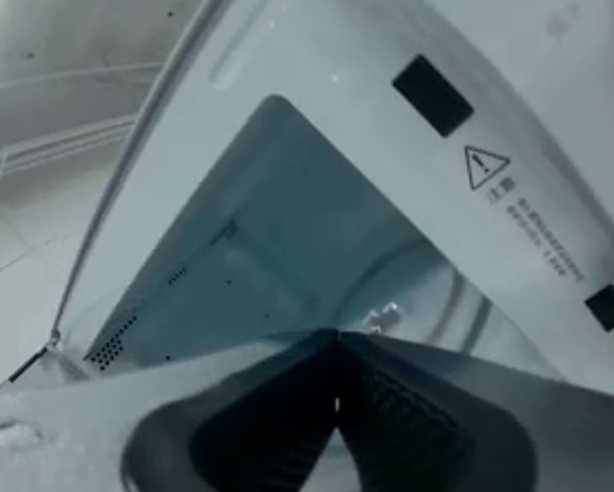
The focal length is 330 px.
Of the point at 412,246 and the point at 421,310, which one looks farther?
the point at 412,246

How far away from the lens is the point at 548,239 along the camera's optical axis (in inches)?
3.51

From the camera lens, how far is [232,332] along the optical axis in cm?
36.9

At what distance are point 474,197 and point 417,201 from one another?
0.66 inches

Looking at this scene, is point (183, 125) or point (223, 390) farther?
point (183, 125)

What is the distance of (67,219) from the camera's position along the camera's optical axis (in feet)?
7.933

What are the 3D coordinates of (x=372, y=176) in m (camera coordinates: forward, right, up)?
(0.094, 0.019, 0.020)

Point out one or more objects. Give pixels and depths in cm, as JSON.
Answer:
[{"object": "small warning triangle", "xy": [486, 165], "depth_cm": 8.3}]

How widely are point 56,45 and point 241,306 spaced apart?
324.0cm

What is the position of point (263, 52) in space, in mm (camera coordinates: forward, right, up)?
(83, -13, 53)

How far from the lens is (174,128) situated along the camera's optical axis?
0.106 meters

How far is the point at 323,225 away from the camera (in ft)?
1.285

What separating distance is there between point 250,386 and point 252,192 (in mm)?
329

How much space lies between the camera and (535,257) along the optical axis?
93 millimetres

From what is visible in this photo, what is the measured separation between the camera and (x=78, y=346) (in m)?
0.232

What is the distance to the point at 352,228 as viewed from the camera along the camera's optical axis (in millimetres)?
382

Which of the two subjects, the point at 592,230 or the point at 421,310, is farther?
the point at 421,310

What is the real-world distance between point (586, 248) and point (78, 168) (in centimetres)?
338.0
